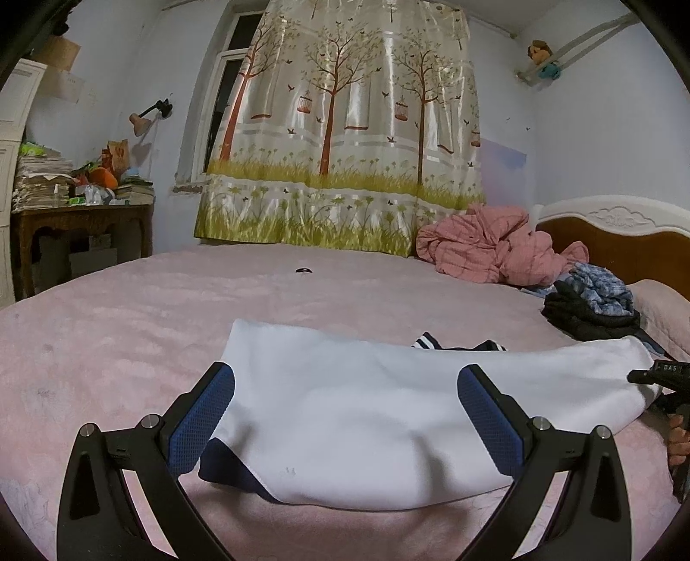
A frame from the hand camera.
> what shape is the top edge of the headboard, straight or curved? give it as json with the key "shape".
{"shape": "curved"}
> Between the folded white garment seen at (388,405) and the pink bed seen at (129,327), what's closest to the camera?
The folded white garment.
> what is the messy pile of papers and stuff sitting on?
it's on the brown wooden table by the wall on the left.
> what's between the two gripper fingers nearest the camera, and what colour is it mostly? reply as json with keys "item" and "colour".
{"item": "garment", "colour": "white"}
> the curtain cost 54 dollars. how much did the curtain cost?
54 dollars
> How far is the point at (334,307) from the pink bed seen at (129,327)? (in cm)
37.0 cm.
> I'd like the distance from the camera to the crumpled pink quilt seen at (487,250). (in cm)
103.8 cm.
